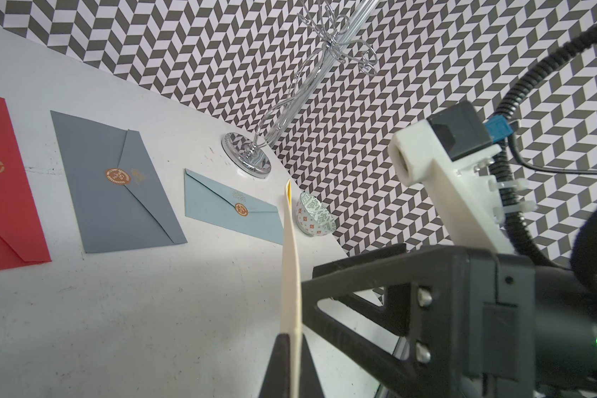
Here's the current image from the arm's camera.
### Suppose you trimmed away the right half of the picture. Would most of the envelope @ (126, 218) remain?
yes

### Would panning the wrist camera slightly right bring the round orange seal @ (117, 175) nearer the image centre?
no

